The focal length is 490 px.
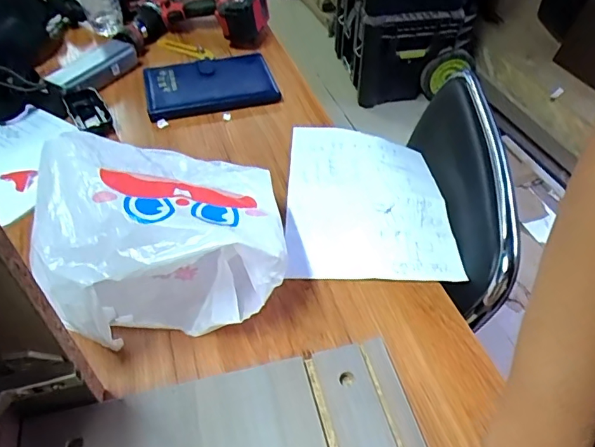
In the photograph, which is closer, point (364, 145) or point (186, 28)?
point (364, 145)

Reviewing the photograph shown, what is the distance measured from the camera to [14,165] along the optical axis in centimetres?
67.9

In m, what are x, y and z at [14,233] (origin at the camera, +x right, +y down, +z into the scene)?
(-0.360, 0.013, 0.621)

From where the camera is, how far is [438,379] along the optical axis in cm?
46.6

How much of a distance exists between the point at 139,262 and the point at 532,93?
1.859 metres

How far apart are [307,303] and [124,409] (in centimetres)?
20.7

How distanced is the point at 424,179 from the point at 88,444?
51.7 centimetres

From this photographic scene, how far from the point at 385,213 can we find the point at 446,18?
146.3 cm

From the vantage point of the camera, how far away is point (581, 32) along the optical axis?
1871 mm

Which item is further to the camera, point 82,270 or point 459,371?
point 459,371

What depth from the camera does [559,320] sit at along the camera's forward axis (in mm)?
320

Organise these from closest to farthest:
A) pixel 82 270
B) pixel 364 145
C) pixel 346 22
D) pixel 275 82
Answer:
1. pixel 82 270
2. pixel 364 145
3. pixel 275 82
4. pixel 346 22

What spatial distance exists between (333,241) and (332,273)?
0.048 metres

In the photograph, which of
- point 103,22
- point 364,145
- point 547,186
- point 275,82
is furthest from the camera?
point 547,186

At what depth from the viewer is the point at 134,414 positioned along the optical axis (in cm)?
42.9

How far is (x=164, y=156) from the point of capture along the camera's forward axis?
0.565 metres

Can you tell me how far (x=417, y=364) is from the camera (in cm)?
47.8

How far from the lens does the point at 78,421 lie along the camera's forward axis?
0.429 metres

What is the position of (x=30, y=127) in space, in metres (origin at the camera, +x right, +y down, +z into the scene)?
(-0.404, -0.144, 0.737)

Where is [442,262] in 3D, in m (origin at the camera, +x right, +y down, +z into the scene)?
(0.168, 0.045, 0.566)

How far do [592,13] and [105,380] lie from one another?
2.109 metres

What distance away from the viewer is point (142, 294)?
0.534 m

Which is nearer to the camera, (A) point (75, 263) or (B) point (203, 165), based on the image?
(A) point (75, 263)
